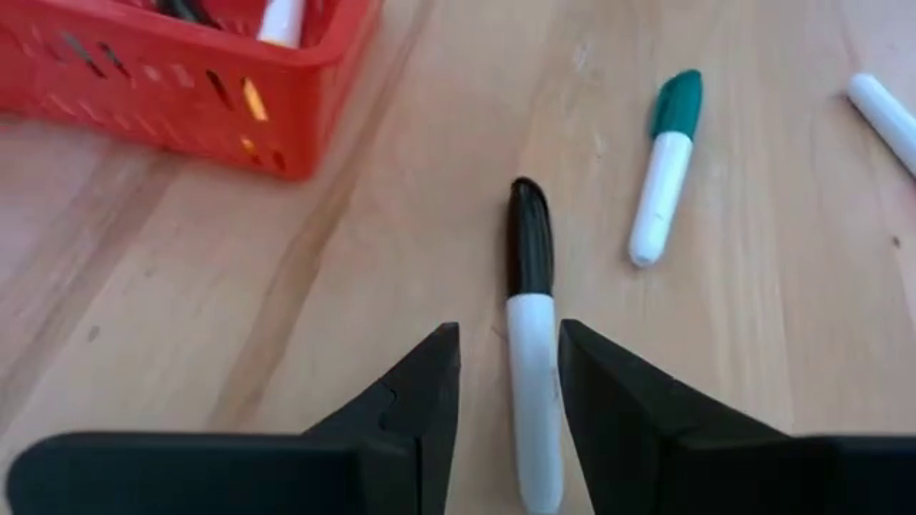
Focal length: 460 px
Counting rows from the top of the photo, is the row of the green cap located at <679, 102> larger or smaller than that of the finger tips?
Smaller.
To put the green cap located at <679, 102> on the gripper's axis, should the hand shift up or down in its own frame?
Up.
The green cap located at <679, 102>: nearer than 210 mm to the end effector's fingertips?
Yes.
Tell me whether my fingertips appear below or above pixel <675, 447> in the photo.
Above.
